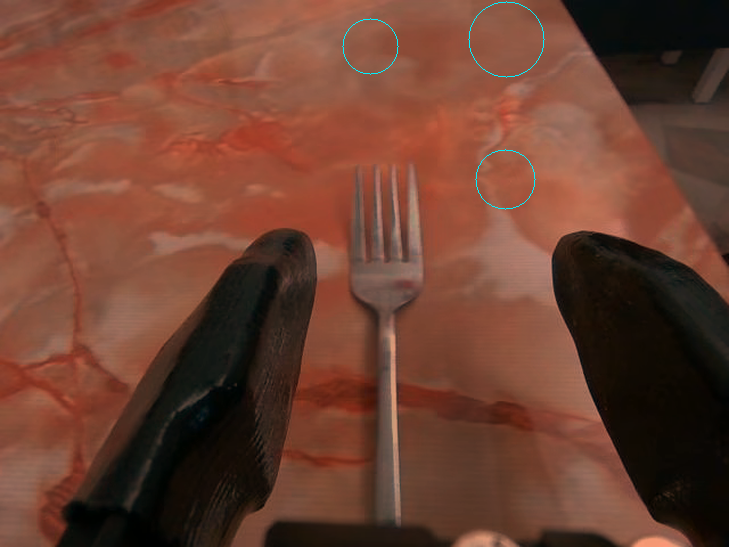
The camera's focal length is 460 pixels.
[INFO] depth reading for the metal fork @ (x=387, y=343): 13.0 cm
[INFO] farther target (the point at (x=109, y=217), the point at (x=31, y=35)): the point at (x=31, y=35)
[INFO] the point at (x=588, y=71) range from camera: 23.0 cm
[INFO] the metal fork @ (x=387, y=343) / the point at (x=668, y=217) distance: 11.1 cm
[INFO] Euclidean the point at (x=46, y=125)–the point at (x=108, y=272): 11.9 cm
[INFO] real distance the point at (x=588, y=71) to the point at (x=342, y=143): 13.3 cm
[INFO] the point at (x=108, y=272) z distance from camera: 16.1 cm
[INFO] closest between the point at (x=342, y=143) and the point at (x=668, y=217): the point at (x=668, y=217)
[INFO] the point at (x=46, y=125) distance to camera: 22.7 cm
